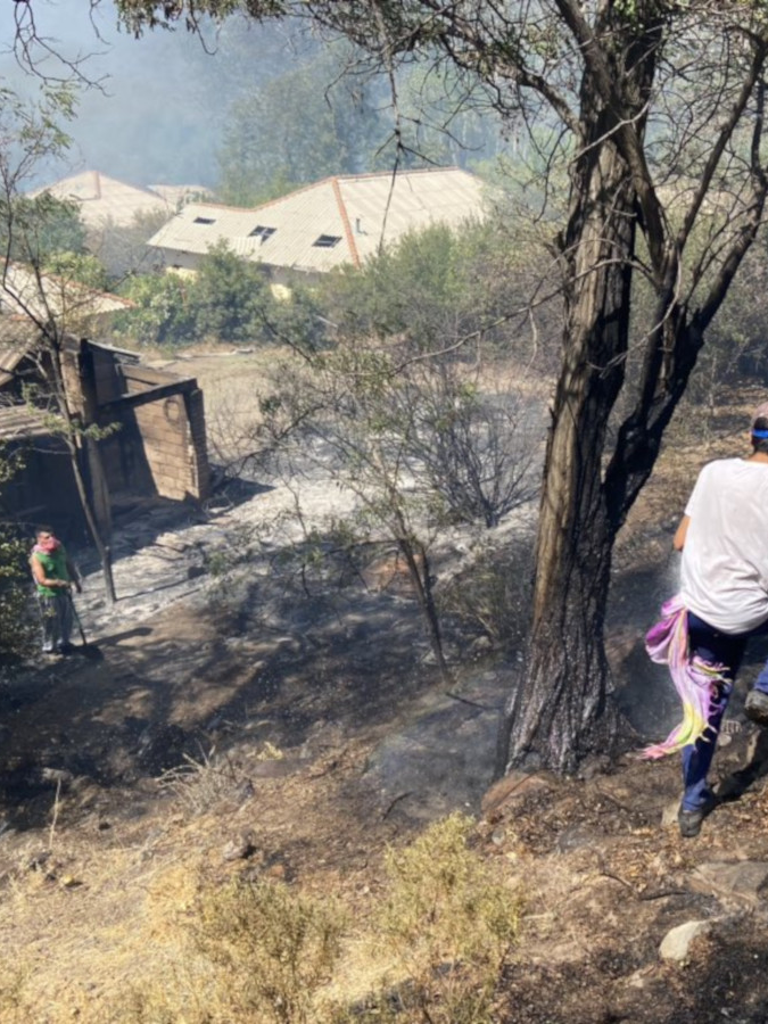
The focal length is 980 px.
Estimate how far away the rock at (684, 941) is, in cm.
377.0
